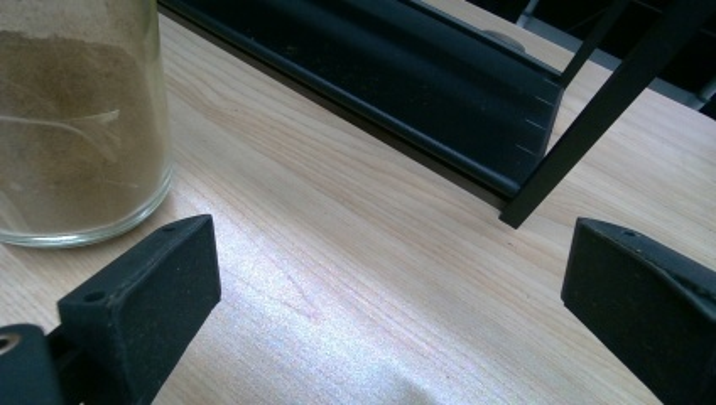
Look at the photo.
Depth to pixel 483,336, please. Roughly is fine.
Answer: That's 8 in.
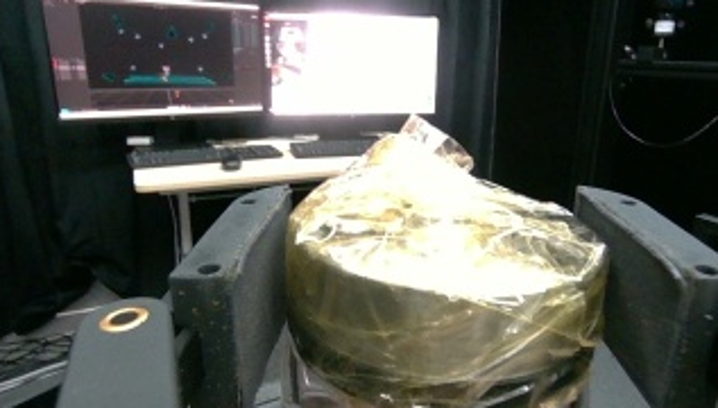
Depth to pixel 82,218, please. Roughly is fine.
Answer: That's 72 in.
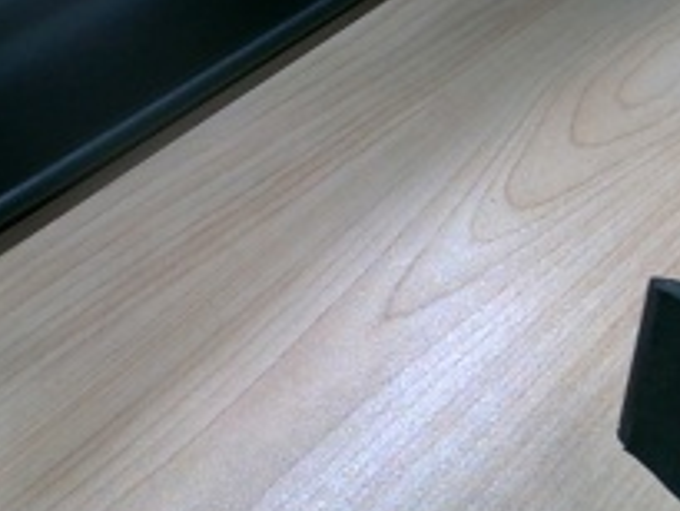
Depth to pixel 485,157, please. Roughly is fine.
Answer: That's 11 in.
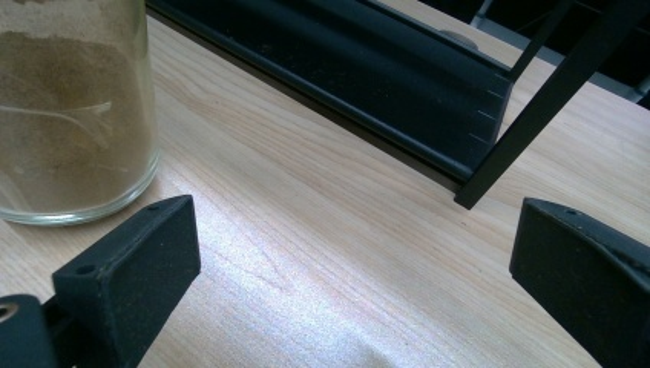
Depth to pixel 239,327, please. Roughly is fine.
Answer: That's 6 in.
